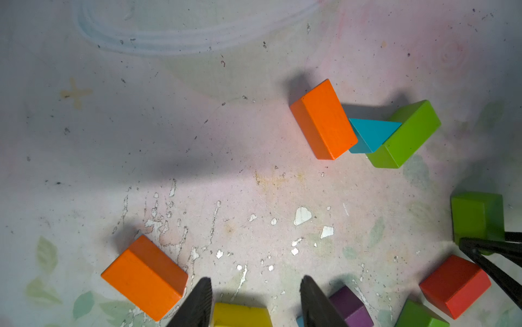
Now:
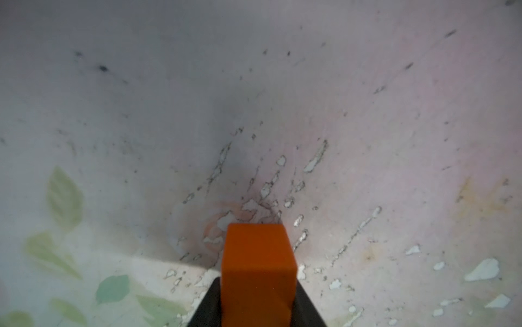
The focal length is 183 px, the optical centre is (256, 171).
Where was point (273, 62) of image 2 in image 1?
[135, 155]
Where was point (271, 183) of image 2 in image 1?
[155, 208]
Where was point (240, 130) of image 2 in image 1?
[130, 188]
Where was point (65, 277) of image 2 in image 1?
[52, 306]
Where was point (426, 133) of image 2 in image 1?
[221, 159]
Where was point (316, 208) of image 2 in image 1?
[185, 212]
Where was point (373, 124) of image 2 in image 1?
[193, 164]
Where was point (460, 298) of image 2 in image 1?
[301, 237]
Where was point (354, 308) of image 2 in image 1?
[240, 266]
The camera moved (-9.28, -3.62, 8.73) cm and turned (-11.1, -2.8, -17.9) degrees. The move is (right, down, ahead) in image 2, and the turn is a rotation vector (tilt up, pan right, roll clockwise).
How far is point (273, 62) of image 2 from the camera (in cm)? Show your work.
Same point in image 1: (135, 155)
Lens distortion: small, but non-square pixels can throw off triangulation
Depth ~ 7.2 cm
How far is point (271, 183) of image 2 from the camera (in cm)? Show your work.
Same point in image 1: (155, 208)
Lens distortion: small
With the camera's turn undone = (155, 208) rotated by (11.1, 2.8, 17.9) degrees = (166, 142)
Parallax in x = 166 - 271 = -105 px
Pixels from centre = 166 - 256 = -90 px
Depth = (focal length * move right - pixels from centre * move ahead) / parallax = (183 * (-9.28) - (-90) * 8.73) / (-105) = (-1698.24 - (-785.7)) / (-105) = -912.54 / (-105) = 8.7 cm
